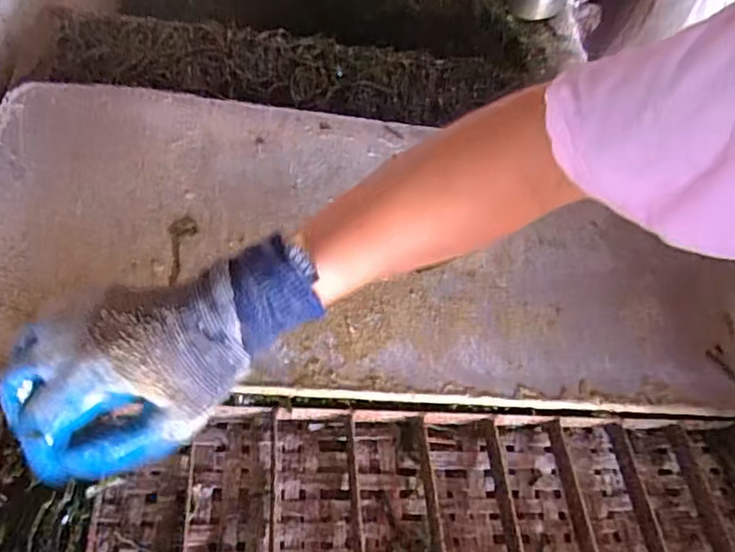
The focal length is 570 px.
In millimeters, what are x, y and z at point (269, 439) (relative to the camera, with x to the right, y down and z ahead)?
(-77, 128, 440)

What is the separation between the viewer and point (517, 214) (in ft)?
1.24

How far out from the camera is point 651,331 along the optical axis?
551 mm

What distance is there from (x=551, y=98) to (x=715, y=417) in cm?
35.4

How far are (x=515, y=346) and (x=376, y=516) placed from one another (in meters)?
0.18

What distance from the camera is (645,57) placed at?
31.3cm

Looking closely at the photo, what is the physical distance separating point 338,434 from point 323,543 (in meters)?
0.08

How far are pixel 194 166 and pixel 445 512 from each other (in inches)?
14.42

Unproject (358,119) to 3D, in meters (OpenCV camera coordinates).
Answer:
(-0.011, -0.160, 0.599)

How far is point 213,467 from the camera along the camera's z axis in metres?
0.41

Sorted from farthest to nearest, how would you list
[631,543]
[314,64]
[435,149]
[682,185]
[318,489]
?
[314,64], [631,543], [318,489], [435,149], [682,185]

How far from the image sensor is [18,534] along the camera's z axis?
335 mm

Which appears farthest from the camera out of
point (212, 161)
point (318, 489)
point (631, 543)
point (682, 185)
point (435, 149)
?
point (212, 161)

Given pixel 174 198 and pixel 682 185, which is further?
pixel 174 198

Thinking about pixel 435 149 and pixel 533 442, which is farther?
pixel 533 442

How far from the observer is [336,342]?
0.46 m

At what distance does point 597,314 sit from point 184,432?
0.40 metres

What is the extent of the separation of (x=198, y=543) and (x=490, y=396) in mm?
250

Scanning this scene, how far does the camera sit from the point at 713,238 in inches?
12.83

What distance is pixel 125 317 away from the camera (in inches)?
11.37

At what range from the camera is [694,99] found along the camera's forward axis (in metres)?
0.28

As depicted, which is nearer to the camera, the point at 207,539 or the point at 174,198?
the point at 207,539

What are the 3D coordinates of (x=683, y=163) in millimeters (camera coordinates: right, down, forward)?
(157, -55, 302)
